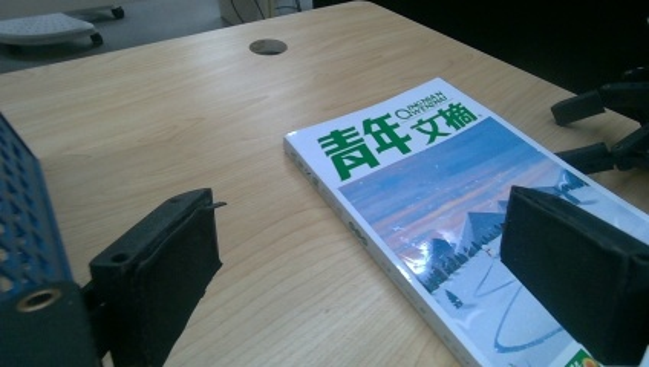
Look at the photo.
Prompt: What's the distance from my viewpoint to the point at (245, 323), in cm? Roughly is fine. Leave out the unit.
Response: 19

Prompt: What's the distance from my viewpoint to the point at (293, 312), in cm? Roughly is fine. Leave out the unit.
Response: 20

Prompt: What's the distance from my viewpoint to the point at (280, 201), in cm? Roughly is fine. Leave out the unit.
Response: 25

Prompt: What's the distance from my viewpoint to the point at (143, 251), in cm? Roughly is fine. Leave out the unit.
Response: 6

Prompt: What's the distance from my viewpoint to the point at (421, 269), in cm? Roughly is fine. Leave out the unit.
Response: 20

